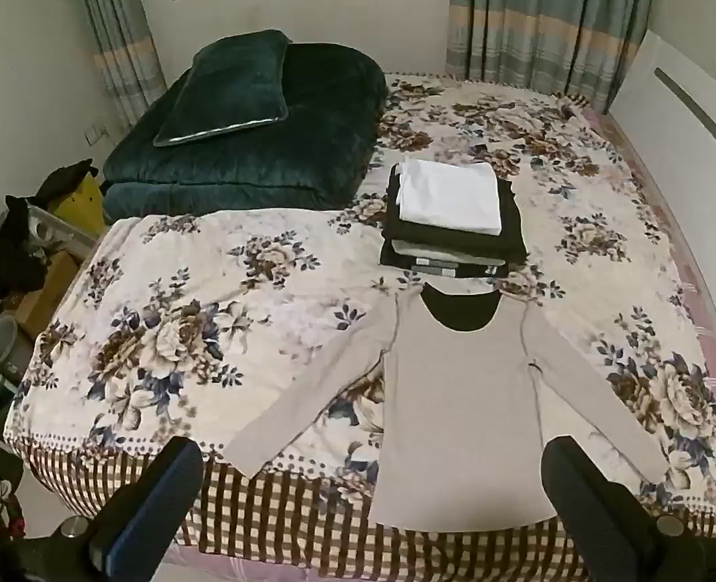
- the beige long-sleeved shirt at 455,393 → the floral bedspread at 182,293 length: 635 millimetres
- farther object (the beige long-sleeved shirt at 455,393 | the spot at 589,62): The spot at 589,62
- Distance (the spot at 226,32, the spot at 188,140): 1031 millimetres
